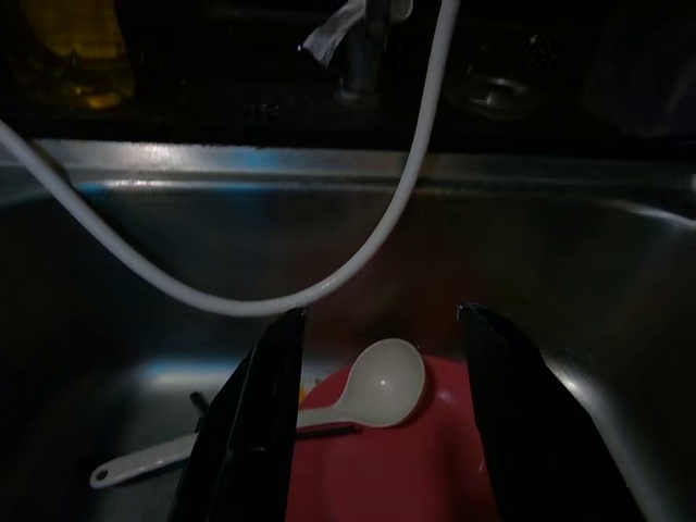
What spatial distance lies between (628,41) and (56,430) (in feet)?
1.606

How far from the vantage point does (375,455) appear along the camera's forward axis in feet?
1.068

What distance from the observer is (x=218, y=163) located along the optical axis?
0.927 ft

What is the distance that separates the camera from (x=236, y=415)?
0.072 meters

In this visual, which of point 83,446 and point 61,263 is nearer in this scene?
point 61,263

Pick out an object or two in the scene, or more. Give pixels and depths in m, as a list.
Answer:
- white spoon [381,381]: 0.344 m
- red plate [435,462]: 0.322 m
- faucet [364,45]: 0.268 m
- yellow bottle [76,49]: 0.277 m

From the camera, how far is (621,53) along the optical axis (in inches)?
12.04

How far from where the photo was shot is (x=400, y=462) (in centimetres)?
32.1

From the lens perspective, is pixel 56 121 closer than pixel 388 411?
Yes

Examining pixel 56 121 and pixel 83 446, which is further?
pixel 83 446

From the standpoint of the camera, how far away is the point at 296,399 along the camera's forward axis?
0.083m

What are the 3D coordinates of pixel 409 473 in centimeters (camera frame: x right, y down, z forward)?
(4.2, 16.0, 31.6)

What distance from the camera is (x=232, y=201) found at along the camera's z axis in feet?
0.938

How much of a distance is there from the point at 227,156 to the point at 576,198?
0.235 m

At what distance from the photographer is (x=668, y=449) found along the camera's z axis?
1.017 feet

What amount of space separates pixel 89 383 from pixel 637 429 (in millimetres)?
423

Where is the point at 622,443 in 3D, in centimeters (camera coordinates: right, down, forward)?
(20.9, 14.7, 33.6)

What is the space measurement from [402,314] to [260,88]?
0.676ft
